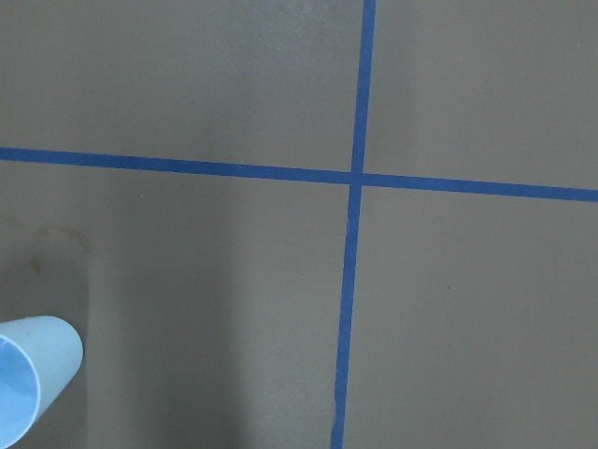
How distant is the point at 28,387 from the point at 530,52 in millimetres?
474

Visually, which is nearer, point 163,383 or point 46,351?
point 46,351

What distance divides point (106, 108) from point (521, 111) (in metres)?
0.333

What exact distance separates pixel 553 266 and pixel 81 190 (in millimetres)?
389

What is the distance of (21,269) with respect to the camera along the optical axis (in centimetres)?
33.8

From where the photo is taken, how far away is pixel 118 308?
1.125 ft

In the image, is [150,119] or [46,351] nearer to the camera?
[46,351]

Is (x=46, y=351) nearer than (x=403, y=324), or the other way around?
(x=46, y=351)

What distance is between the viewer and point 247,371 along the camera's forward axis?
0.350 metres

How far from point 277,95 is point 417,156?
123 mm

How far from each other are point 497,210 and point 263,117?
206 millimetres

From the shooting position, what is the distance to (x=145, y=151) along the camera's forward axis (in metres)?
0.339

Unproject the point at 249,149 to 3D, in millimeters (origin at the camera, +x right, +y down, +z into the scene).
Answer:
(-40, -59, 343)

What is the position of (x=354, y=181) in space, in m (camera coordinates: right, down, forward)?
(0.045, -0.034, 0.348)

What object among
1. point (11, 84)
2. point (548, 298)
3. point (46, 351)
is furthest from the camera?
point (548, 298)

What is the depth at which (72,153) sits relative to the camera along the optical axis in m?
0.337

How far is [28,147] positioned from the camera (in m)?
0.335

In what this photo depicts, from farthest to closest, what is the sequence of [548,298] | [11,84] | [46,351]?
[548,298]
[11,84]
[46,351]

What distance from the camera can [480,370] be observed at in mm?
359

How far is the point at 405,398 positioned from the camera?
35.7cm

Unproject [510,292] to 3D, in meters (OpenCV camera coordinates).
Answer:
(0.176, 0.058, 0.358)

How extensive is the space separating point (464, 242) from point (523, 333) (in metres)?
0.092

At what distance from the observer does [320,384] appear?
13.90 inches
